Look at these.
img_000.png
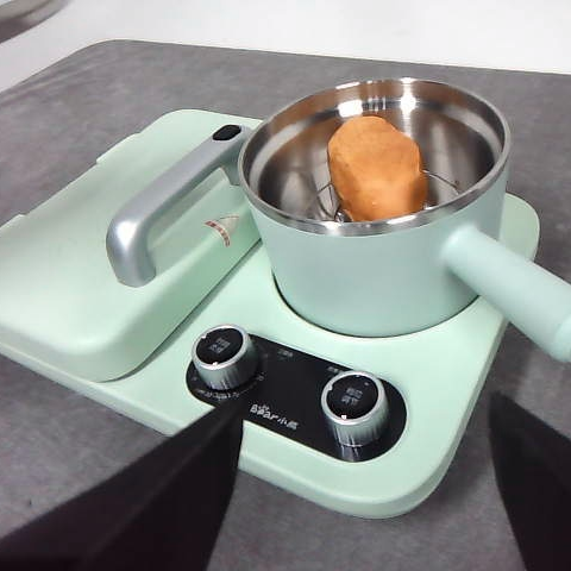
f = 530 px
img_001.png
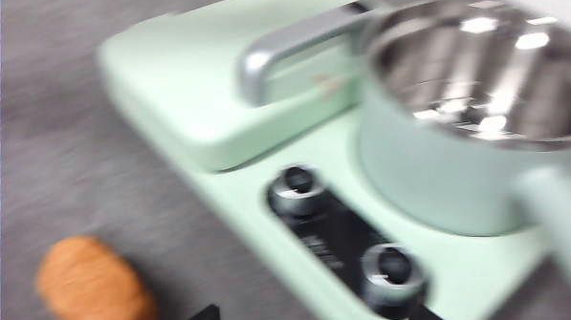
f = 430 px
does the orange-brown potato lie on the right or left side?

left

